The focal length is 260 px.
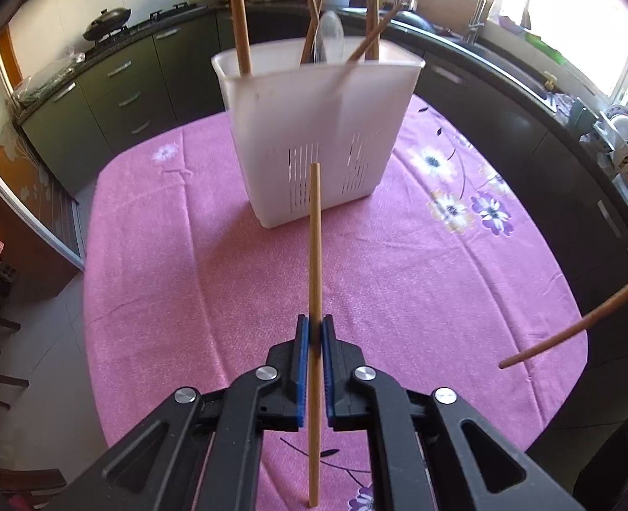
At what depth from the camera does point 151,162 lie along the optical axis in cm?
29.6

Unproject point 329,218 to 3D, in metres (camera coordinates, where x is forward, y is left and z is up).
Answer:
(0.258, -0.015, 0.038)

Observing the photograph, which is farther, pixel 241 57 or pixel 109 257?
pixel 109 257

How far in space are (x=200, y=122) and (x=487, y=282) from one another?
0.447 metres

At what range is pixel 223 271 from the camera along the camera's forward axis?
8.90 inches

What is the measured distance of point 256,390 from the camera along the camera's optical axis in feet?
0.228

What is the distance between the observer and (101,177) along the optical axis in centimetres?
28.7

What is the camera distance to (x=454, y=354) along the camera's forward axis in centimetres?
19.7

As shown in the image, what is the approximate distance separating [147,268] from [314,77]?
0.228 metres

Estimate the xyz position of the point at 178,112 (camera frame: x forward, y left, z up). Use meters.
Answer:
(1.328, 0.880, 0.932)

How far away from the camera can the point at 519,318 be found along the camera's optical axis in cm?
21.3

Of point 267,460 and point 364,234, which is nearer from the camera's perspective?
point 267,460

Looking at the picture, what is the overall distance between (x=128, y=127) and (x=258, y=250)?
158.0 cm

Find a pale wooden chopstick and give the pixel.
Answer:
[315,245]

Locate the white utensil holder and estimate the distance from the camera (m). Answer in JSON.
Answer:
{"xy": [316, 128], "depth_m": 0.159}

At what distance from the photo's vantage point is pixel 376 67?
128mm

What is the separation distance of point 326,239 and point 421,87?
0.684 metres

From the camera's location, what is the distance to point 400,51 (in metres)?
0.151

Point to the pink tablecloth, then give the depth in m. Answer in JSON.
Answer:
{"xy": [156, 254], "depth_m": 0.231}

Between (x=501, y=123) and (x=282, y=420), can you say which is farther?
(x=501, y=123)
